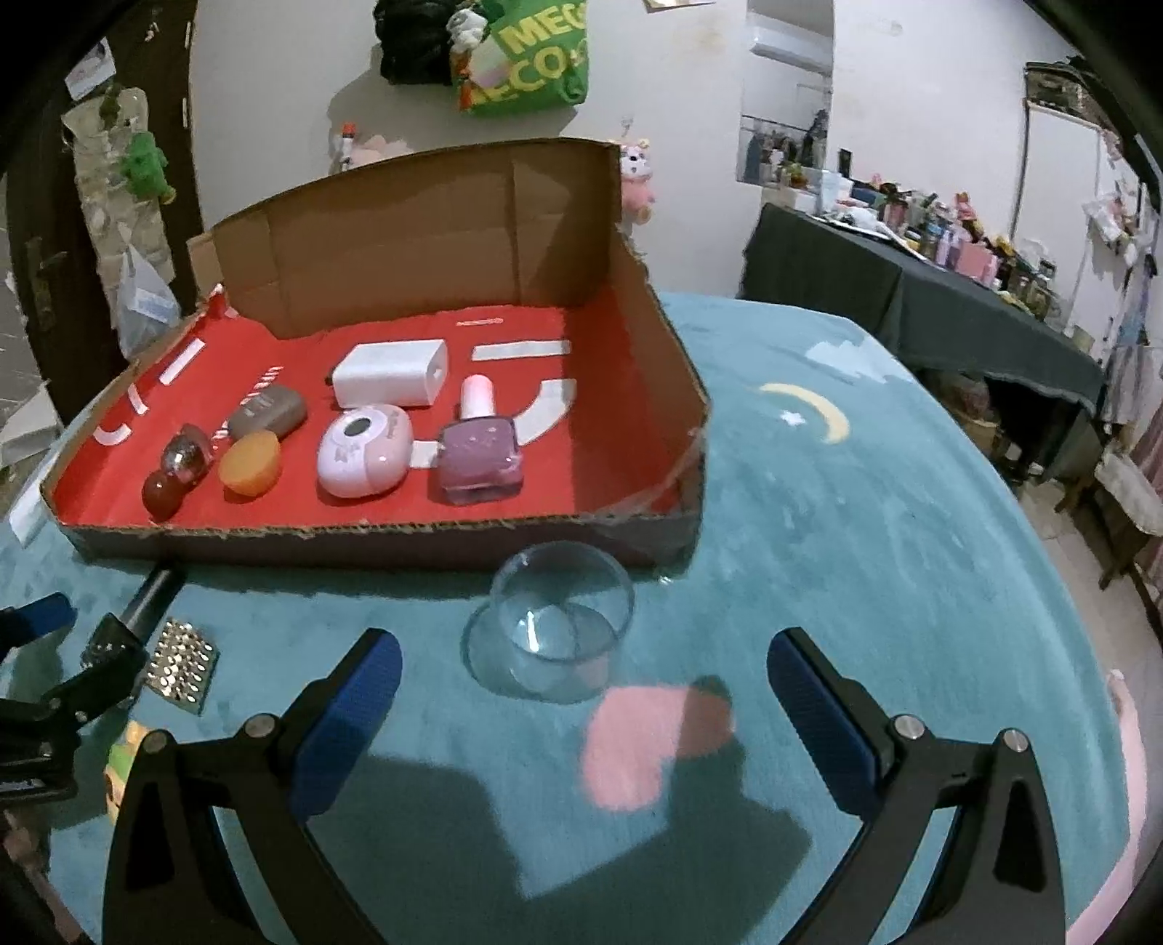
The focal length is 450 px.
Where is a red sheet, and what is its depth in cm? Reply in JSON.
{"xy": [603, 454], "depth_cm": 20.0}
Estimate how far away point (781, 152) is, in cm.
91.8
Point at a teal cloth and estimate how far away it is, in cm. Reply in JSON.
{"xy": [886, 539], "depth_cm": 17.1}
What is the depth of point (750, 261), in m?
1.188
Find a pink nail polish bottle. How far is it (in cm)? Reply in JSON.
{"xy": [478, 457], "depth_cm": 17.6}
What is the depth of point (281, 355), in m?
0.306
